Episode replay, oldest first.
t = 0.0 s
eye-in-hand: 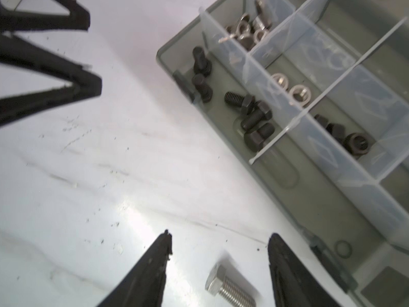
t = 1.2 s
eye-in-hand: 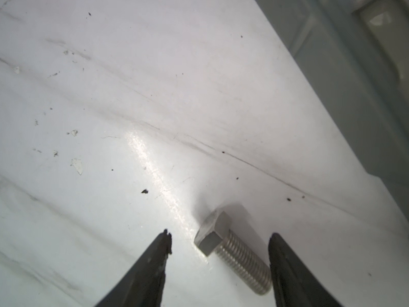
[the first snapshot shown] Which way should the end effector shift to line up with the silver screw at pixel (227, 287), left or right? I'm going with right.
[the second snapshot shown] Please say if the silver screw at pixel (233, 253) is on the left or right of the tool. Right, I think.
